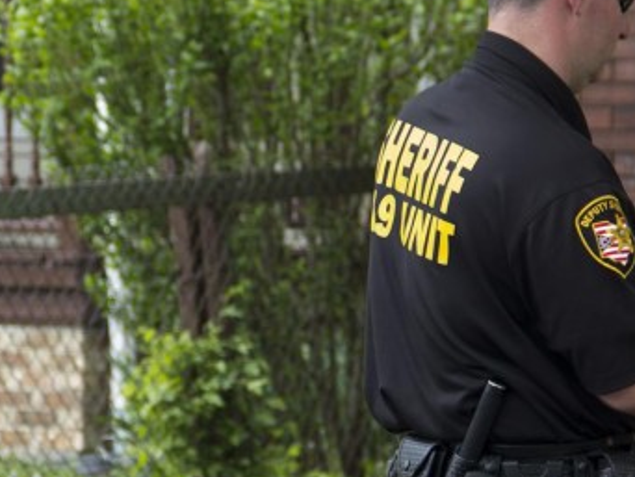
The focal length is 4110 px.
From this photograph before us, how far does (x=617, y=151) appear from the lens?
15.1 meters

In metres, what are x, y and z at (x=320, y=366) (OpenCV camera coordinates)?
(0.01, 0.51, 16.33)

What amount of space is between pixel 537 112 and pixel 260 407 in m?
8.76

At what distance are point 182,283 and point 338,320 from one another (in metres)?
1.12

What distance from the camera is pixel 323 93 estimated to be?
53.9 ft

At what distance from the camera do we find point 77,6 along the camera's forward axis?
16.3 meters

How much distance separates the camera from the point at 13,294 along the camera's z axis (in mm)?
19938

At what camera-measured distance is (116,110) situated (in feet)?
53.3

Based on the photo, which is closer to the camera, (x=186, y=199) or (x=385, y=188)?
(x=385, y=188)

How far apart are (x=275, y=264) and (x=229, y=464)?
1.12m

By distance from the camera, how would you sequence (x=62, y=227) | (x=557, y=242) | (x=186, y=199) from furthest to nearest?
1. (x=62, y=227)
2. (x=186, y=199)
3. (x=557, y=242)

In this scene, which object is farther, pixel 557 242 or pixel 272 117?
pixel 272 117

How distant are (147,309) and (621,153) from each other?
2092 mm

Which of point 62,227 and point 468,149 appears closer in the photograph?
point 468,149

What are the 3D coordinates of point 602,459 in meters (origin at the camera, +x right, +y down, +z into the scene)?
(0.47, 0.36, 6.71)

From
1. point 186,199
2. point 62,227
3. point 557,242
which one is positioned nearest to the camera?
point 557,242

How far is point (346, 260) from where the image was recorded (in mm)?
16595

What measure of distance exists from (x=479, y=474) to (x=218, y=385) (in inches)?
334

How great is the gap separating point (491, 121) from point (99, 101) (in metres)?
10.2

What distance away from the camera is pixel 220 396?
15.2 meters

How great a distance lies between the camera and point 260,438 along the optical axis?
1547 centimetres

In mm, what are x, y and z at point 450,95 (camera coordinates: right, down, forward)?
(221, -238, 6863)

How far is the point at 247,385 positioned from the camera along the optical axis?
15.2 meters
